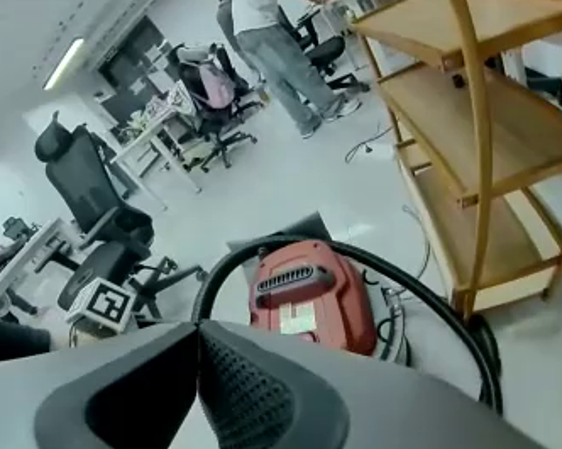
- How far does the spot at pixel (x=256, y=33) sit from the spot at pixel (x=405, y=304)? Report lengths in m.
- roughly 1.72 metres
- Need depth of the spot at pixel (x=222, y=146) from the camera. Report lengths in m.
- roughly 2.51 metres
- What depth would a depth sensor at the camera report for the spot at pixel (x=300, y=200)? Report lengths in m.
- roughly 1.45 metres
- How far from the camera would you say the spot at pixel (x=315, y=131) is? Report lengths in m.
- roughly 1.97 metres
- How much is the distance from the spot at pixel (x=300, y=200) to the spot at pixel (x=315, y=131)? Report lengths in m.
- roughly 0.80 metres
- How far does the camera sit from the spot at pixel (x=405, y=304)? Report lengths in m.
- roughly 0.79 metres
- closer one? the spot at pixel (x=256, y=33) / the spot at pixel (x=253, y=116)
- the spot at pixel (x=256, y=33)
